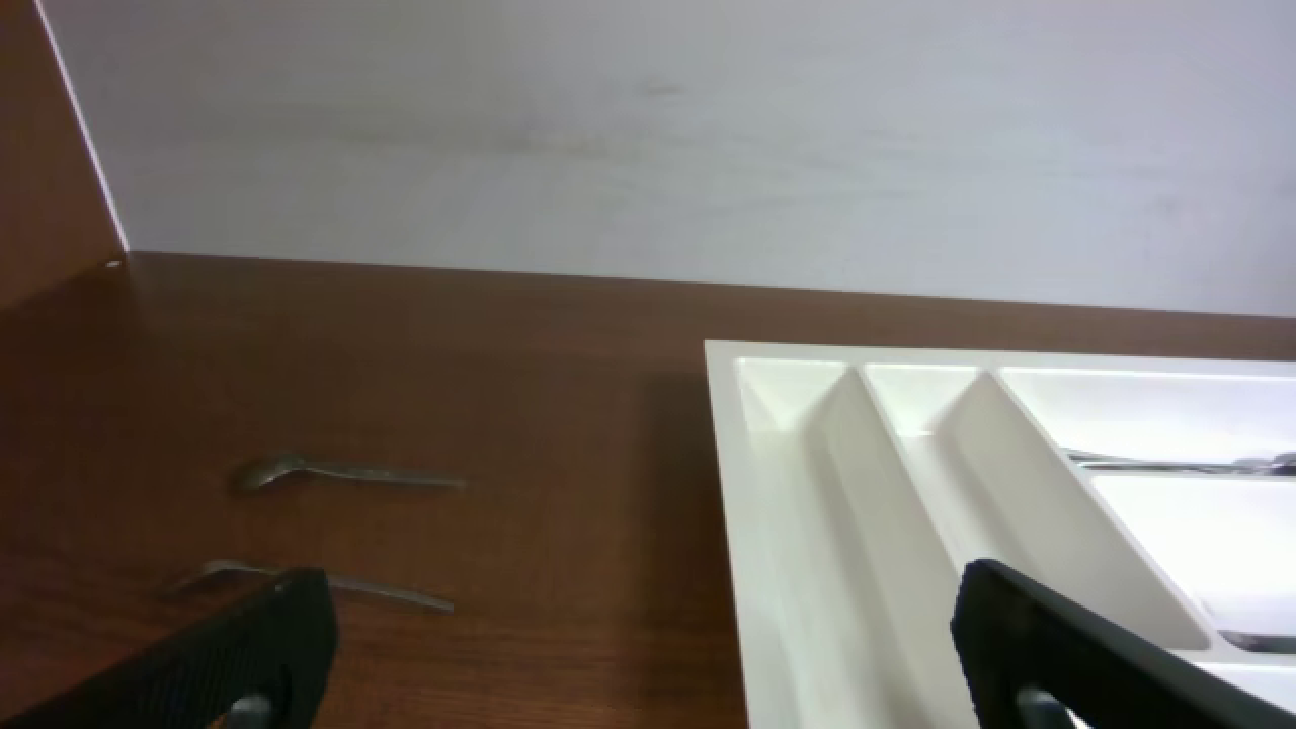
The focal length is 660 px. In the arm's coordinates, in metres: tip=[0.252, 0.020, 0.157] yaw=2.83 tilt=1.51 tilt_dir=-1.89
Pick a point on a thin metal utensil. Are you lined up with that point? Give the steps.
Thin metal utensil: pixel (213, 568)
Going straight down, the gripper lands: below the image
Error right in the image ≈ -0.201 m
Error up in the image ≈ 0.155 m
Image right, in the arm's axes = (cos(yaw), sin(yaw)) = (cos(2.83), sin(2.83)) = (-0.952, 0.307)
Image up, in the arm's axes = (-sin(yaw), cos(yaw)) = (-0.307, -0.952)
Move = error right × image right + error up × image up = -0.201 × (-0.952, 0.307) + 0.155 × (-0.307, -0.952) = (0.144, -0.209) m
Target = tip + move = (0.252, 0.020) + (0.144, -0.209) = (0.396, -0.189) m
Distance to move = √(0.144² + (-0.209)²) = 0.254 m
Lined up (within 0.02 m)? 0.254 ≥ 0.02, so no
